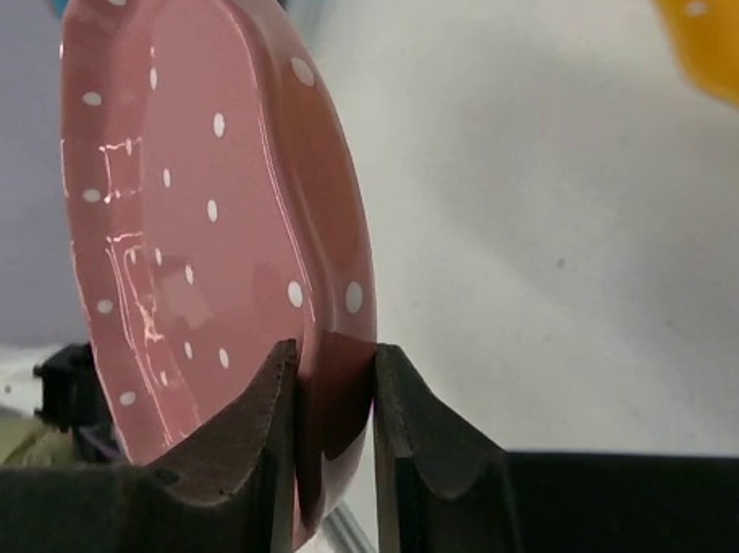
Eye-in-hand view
### Where along the depth axis is the pink plate at column 196, row 222, counting from the camera?
A) 20.1 centimeters
B) 2.2 centimeters
C) 9.6 centimeters
D) 4.6 centimeters
A) 20.1 centimeters

### Where along the depth axis is the spot at column 159, row 29, counting from the camera?
A) 37.0 centimeters
B) 10.6 centimeters
C) 19.8 centimeters
D) 69.1 centimeters
C) 19.8 centimeters

### Where along the depth axis is the spot at column 110, row 367, counting from the camera?
A) 24.9 centimeters
B) 11.5 centimeters
A) 24.9 centimeters

### Where along the depth axis is the spot at column 287, row 8, counting from the camera?
A) 76.1 centimeters
B) 52.1 centimeters
B) 52.1 centimeters

